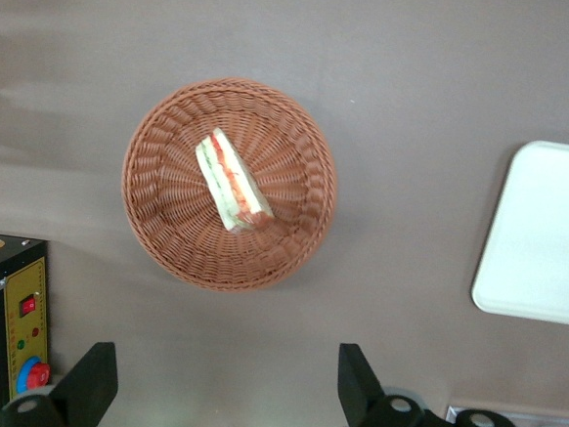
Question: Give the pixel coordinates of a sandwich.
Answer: (231, 181)

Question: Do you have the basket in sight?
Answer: Yes

